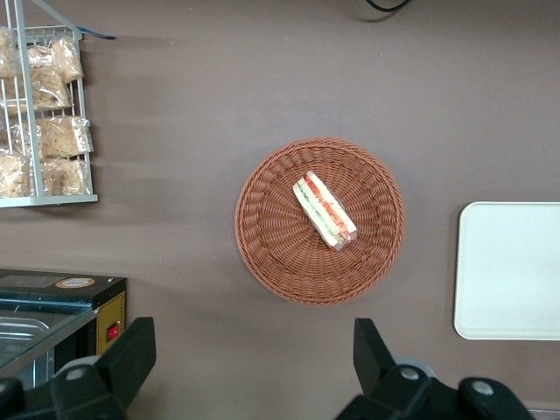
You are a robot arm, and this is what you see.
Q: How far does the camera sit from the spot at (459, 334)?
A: 65.0 centimeters, roughly.
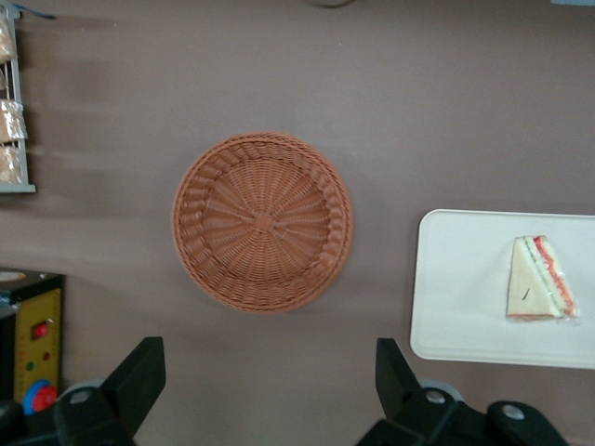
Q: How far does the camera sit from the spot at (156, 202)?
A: 63.9 centimeters, roughly.
